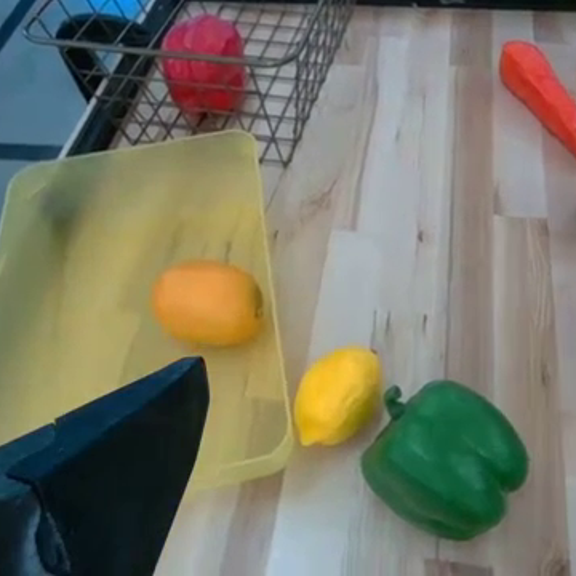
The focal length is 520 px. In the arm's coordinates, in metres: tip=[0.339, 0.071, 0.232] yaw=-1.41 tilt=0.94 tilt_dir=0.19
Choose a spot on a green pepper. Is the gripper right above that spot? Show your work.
Green pepper: pixel (445, 461)
Where the gripper would land: (388, 550)
Offset right in the image ≈ 0.029 m
Offset up in the image ≈ 0.031 m
Image right, in the arm's axes = (cos(yaw), sin(yaw)) = (cos(-1.41), sin(-1.41)) = (0.160, -0.987)
Image up, in the arm's axes = (-sin(yaw), cos(yaw)) = (0.987, 0.160)
Move = offset right × image right + offset up × image up = 0.029 × (0.160, -0.987) + 0.031 × (0.987, 0.160) = (0.035, -0.024) m
Target = tip + move = (0.339, 0.071) + (0.035, -0.024) = (0.374, 0.047) m
Length of the move = √(0.035² + (-0.024)²) = 0.042 m
Lined up (within 0.02 m)? 0.042 ≥ 0.02, so no
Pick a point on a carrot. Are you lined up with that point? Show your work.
Carrot: pixel (530, 80)
Where the gripper would land: (388, 550)
Offset right in the image ≈ 0.145 m
Offset up in the image ≈ 0.381 m
Image right, in the arm's axes = (cos(yaw), sin(yaw)) = (cos(-1.41), sin(-1.41)) = (0.160, -0.987)
Image up, in the arm's axes = (-sin(yaw), cos(yaw)) = (0.987, 0.160)
Move = offset right × image right + offset up × image up = 0.145 × (0.160, -0.987) + 0.381 × (0.987, 0.160) = (0.399, -0.082) m
Target = tip + move = (0.339, 0.071) + (0.399, -0.082) = (0.738, -0.011) m
Length of the move = √(0.399² + (-0.082)²) = 0.407 m
Lined up (within 0.02 m)? 0.407 ≥ 0.02, so no
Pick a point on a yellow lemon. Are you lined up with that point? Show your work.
Yellow lemon: pixel (341, 383)
Where the gripper would land: (388, 550)
Offset right in the image ≈ -0.026 m
Offset up in the image ≈ 0.085 m
Image right, in the arm's axes = (cos(yaw), sin(yaw)) = (cos(-1.41), sin(-1.41)) = (0.160, -0.987)
Image up, in the arm's axes = (-sin(yaw), cos(yaw)) = (0.987, 0.160)
Move = offset right × image right + offset up × image up = -0.026 × (0.160, -0.987) + 0.085 × (0.987, 0.160) = (0.080, 0.039) m
Target = tip + move = (0.339, 0.071) + (0.080, 0.039) = (0.419, 0.110) m
Length of the move = √(0.080² + 0.039²) = 0.089 m
Lined up (within 0.02 m)? 0.089 ≥ 0.02, so no
